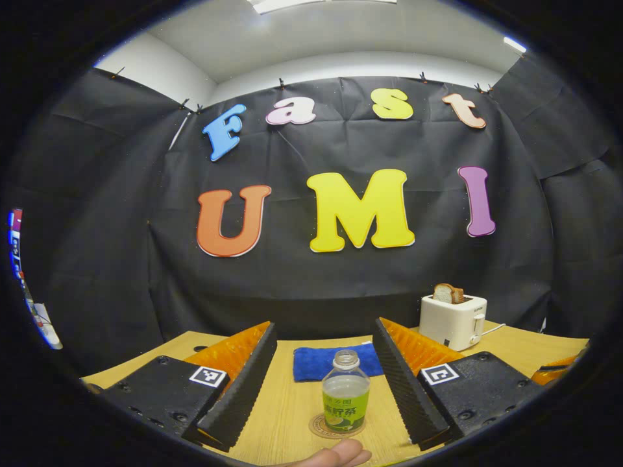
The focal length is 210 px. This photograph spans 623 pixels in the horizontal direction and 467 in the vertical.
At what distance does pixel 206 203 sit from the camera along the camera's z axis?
0.662 m

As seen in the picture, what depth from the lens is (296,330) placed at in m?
0.559

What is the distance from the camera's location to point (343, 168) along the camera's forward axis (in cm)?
62.5

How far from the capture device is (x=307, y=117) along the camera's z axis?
69.9 cm

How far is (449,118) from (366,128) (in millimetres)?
399

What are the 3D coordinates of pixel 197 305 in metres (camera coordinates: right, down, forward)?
(-0.395, 0.277, 0.592)

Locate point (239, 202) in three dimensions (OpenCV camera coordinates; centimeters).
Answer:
(-24.3, -11.9, 65.3)

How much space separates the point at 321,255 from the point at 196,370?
0.525m

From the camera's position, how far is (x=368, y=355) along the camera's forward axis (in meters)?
0.398

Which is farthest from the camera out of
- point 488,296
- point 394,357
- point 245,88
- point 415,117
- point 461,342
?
point 245,88

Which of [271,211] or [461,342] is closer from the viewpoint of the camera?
[461,342]

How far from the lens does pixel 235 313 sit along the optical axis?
1.893 ft

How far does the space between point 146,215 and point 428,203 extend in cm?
101.8

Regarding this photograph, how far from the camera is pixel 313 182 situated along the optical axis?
626 millimetres

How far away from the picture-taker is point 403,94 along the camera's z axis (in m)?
0.662

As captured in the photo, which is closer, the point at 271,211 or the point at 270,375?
the point at 270,375

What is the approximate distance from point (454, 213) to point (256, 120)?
34.43 inches

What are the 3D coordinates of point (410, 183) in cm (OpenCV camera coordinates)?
(32.2, -18.9, 60.2)

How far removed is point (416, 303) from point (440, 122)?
2.655 ft

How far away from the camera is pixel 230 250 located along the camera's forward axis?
1.994ft

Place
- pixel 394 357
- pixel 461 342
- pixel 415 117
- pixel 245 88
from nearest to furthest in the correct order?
pixel 394 357 < pixel 461 342 < pixel 415 117 < pixel 245 88

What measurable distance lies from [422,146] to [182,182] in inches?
36.89
